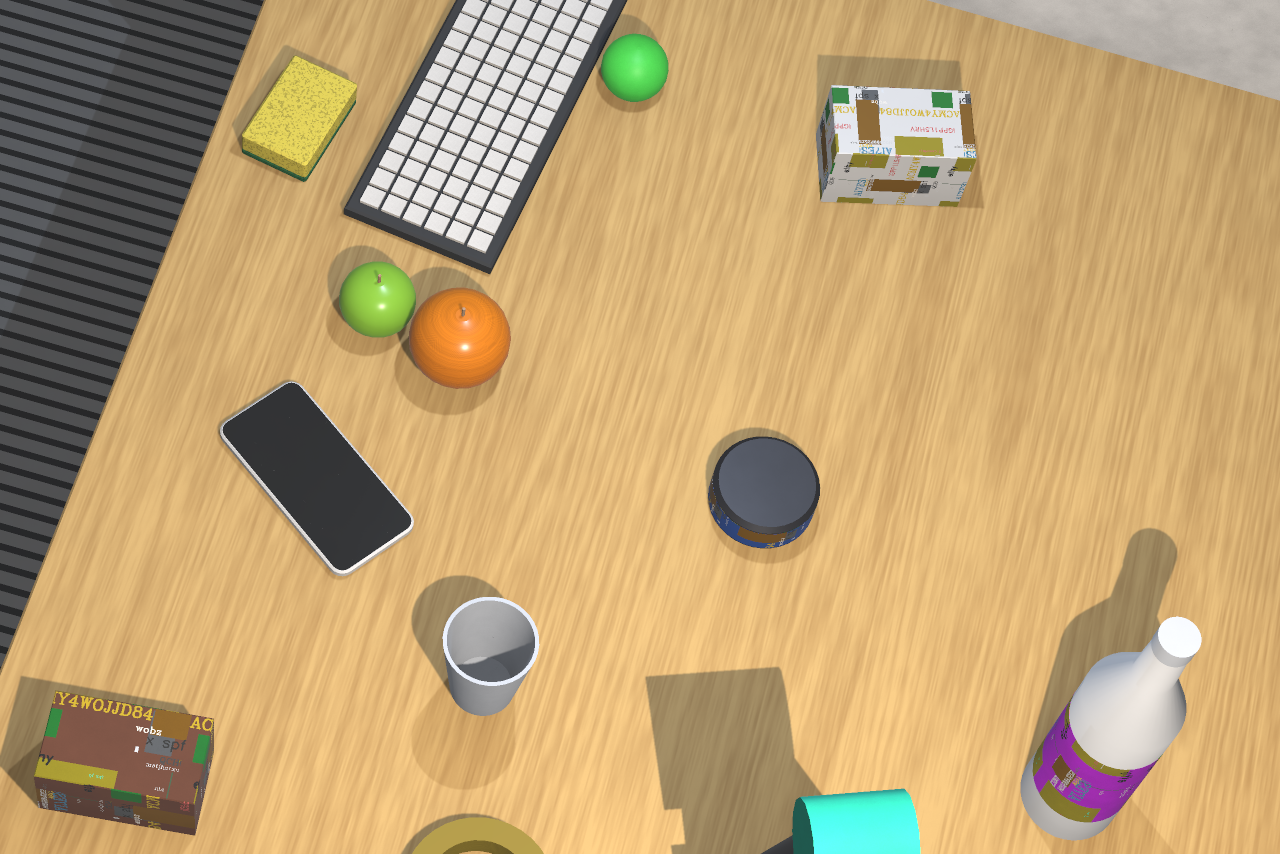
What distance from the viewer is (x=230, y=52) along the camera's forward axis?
331.3 centimetres

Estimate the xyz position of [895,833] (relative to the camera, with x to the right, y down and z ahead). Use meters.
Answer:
(0.149, 0.238, 1.748)

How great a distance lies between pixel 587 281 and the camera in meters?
2.44

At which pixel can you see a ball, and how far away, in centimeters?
(634, 67), 247.8 centimeters

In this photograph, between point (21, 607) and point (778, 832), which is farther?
point (21, 607)

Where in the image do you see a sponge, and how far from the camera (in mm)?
[299,118], 2443 mm

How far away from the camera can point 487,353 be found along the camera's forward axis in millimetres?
2327

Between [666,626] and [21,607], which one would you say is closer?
[666,626]

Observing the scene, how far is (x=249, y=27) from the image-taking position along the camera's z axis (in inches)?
131.13

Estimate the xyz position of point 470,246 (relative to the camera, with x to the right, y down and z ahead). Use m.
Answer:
(-0.137, -0.146, 2.422)

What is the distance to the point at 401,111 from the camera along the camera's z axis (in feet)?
8.12

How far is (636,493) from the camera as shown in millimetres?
2355

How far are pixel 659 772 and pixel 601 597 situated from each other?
0.15 meters

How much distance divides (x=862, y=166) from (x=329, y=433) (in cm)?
49.2

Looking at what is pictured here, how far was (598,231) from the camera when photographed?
8.075ft

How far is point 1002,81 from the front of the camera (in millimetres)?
2580

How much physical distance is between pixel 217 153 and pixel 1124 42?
0.79 meters

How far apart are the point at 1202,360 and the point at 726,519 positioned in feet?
1.46
